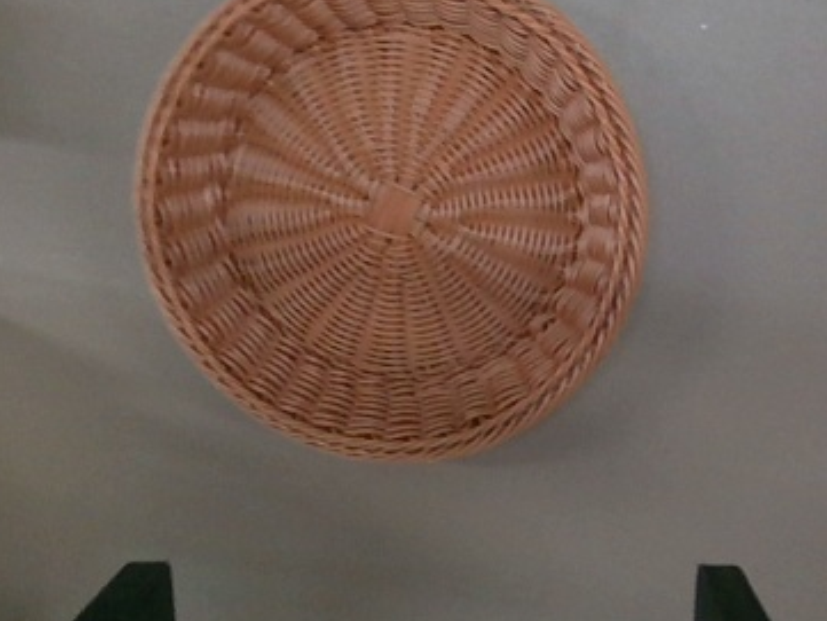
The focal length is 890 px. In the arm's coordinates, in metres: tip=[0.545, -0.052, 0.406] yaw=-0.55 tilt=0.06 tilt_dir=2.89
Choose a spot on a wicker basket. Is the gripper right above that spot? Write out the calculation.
Wicker basket: at (392, 191)
Where the gripper would land: (521, 262)
Offset right in the image: about -0.077 m
Offset up in the image: about 0.044 m
Image right, in the arm's axes = (cos(yaw), sin(yaw)) = (cos(-0.55), sin(-0.55)) = (0.853, -0.523)
Image up, in the arm's axes = (-sin(yaw), cos(yaw)) = (0.523, 0.853)
Move = offset right * image right + offset up * image up = -0.077 * (0.853, -0.523) + 0.044 * (0.523, 0.853) = (-0.043, 0.078) m
Target = tip + move = (0.545, -0.052) + (-0.043, 0.078) = (0.502, 0.026) m
Length of the move = sqrt((-0.043)^2 + 0.078^2) = 0.089 m
Lined up (within 0.02 m)? 0.089 >= 0.02, so no
